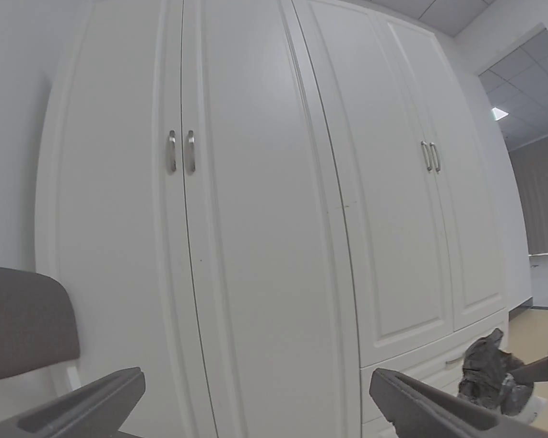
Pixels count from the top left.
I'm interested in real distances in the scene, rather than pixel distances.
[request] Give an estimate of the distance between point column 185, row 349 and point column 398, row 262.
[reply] About 616 millimeters, straight-line.
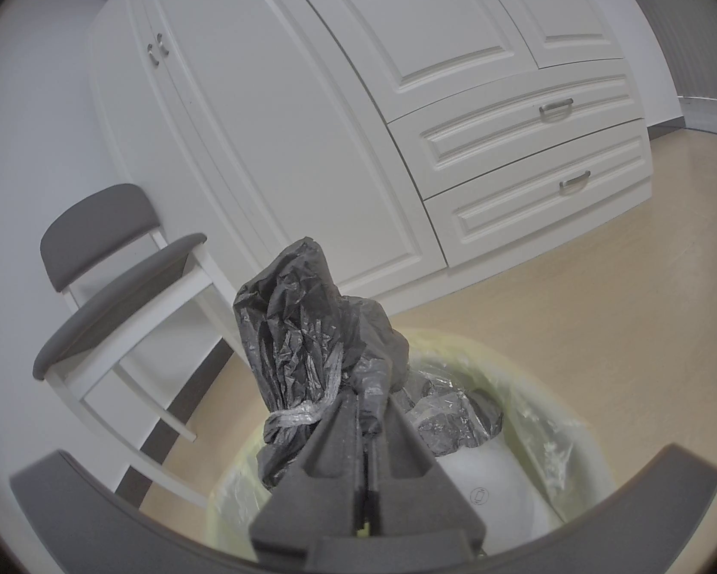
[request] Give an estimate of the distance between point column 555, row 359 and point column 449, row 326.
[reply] About 237 millimeters, straight-line.
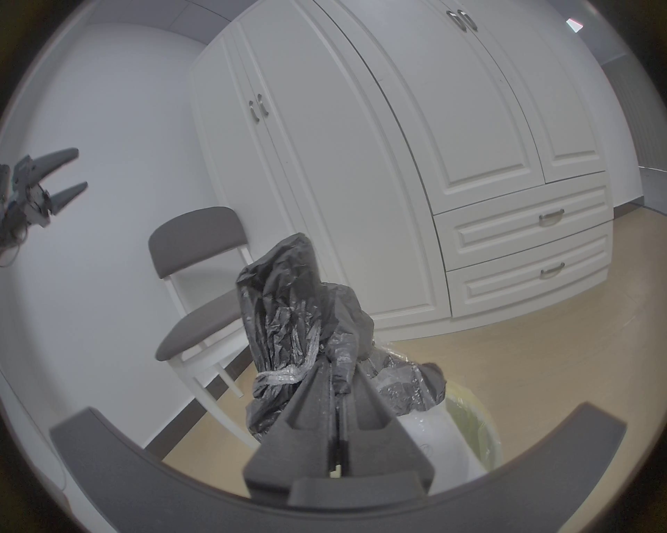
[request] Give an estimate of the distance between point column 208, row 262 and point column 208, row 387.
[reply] About 624 millimeters, straight-line.
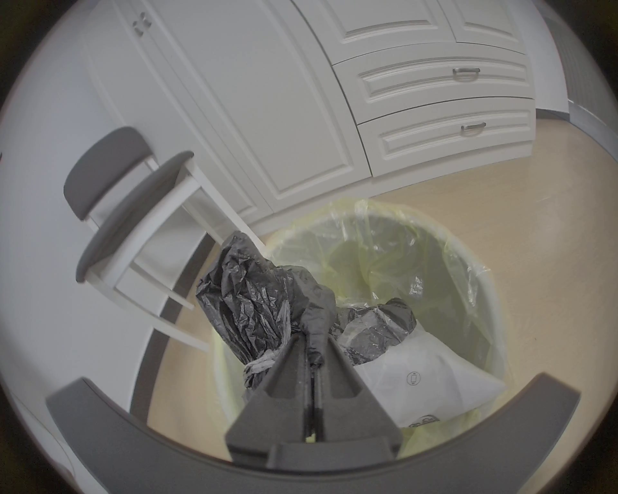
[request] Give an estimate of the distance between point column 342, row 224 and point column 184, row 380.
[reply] About 721 millimeters, straight-line.
